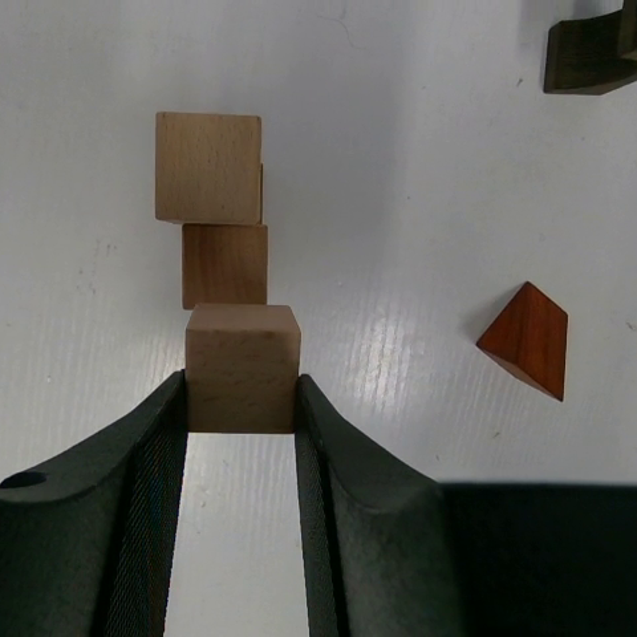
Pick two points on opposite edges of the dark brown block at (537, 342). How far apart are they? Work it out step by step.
Actual span ≈ 3.8 cm
Edge pixels: (501, 312), (564, 364)
Span in the image = √((564 - 501)² + (364 - 312)²) = 82 px
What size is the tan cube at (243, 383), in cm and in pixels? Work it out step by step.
Actual span ≈ 3.7 cm
Edge pixels: (243, 305), (243, 431)
Span in the image = 431 - 305 = 126 px
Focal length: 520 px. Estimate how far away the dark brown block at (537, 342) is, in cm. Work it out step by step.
Depth = focal length · actual span / span in the image = 520 · 3.8 / 82 = 24.1 cm
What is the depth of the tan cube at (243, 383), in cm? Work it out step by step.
Depth = focal length · actual span / span in the image = 520 · 3.7 / 126 = 15.3 cm
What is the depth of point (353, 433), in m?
0.100
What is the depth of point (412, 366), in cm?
26.7
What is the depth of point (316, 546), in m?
0.085
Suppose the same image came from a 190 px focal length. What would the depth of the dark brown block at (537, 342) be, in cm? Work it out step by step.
Depth = focal length · actual span / span in the image = 190 · 3.8 / 82 = 8.8 cm
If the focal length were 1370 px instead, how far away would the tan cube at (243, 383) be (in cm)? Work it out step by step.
Depth = focal length · actual span / span in the image = 1370 · 3.7 / 126 = 40.2 cm
